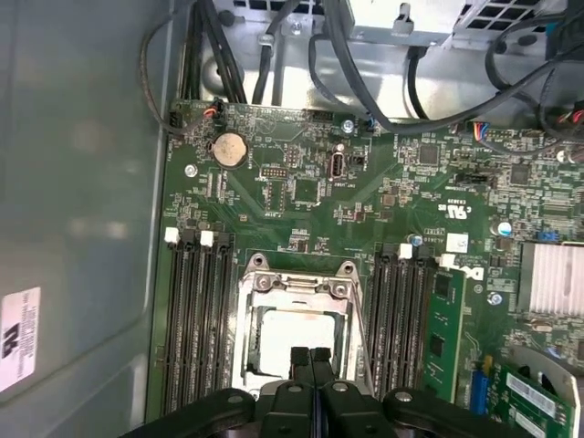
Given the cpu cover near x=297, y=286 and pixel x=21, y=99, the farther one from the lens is the cpu cover near x=297, y=286.
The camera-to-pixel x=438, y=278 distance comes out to 21.0 centimetres.
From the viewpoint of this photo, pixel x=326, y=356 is 14.7 centimetres away.
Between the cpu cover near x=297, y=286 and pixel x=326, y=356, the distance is 7.4 centimetres.
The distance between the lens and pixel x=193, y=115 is 22.5 centimetres.
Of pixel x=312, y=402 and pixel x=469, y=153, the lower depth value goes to pixel x=312, y=402.
